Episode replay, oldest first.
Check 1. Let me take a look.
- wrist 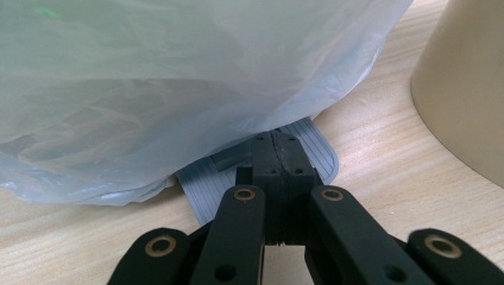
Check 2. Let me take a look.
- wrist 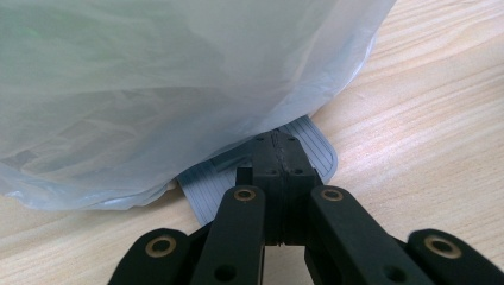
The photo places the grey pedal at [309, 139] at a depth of 12.6 cm.
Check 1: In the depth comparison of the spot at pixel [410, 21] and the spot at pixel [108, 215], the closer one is the spot at pixel [108, 215].
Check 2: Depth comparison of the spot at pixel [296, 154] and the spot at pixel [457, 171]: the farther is the spot at pixel [457, 171].
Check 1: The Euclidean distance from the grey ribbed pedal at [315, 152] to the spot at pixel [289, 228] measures 5.3 cm.
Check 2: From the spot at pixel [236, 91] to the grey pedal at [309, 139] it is 6.2 cm.
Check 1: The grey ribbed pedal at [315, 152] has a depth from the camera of 12.6 cm.
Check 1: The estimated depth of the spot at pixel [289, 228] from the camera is 8.2 cm.
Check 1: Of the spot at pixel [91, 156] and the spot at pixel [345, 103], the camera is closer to the spot at pixel [91, 156].
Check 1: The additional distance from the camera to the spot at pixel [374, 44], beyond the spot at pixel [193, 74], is 3.6 cm.
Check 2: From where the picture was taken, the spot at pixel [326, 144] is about 12.6 cm away.
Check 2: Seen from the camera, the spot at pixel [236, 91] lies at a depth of 7.4 cm.
